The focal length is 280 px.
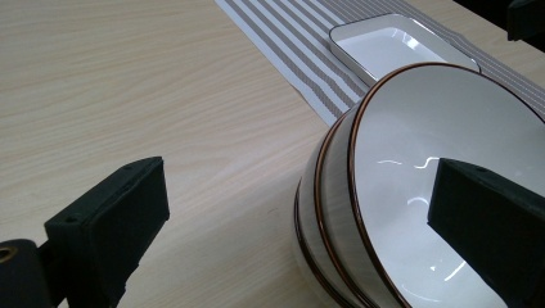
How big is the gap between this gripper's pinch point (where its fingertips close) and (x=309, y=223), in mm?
29

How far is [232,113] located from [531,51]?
463 millimetres

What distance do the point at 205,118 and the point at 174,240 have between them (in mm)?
118

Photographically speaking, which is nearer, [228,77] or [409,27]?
[228,77]

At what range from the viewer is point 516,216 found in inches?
2.50

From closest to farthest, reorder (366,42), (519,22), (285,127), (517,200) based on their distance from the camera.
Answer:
(517,200) < (519,22) < (285,127) < (366,42)

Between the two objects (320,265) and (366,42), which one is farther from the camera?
(366,42)

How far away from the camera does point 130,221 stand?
7.0 cm

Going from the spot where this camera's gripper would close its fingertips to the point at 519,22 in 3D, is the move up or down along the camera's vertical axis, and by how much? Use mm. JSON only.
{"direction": "up", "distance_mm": 87}

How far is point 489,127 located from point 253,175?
0.162 m

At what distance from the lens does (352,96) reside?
31.0 cm

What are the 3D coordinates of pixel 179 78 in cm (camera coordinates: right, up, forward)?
(-9.9, 8.0, 29.6)

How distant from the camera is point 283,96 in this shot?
0.297 m

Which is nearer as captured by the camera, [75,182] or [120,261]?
[120,261]

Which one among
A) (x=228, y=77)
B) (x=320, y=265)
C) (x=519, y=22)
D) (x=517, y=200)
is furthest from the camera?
(x=228, y=77)

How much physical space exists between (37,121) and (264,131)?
0.201 metres

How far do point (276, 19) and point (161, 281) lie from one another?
35.0 centimetres

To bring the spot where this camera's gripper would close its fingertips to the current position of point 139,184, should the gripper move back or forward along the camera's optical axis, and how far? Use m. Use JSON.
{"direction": "back", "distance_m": 0.039}

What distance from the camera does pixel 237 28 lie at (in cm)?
36.4

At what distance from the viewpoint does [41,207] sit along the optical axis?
0.202 meters

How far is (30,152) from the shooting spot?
0.744 ft

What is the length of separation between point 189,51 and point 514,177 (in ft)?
1.037

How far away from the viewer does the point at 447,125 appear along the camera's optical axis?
151 mm

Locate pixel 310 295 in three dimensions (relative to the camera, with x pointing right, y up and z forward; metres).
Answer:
(0.026, -0.096, 0.188)

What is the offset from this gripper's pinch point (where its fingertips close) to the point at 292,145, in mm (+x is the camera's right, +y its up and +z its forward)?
(9, 15, 147)

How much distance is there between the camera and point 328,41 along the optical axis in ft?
1.211

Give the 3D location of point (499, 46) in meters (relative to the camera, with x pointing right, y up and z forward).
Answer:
(0.339, 0.161, 0.414)
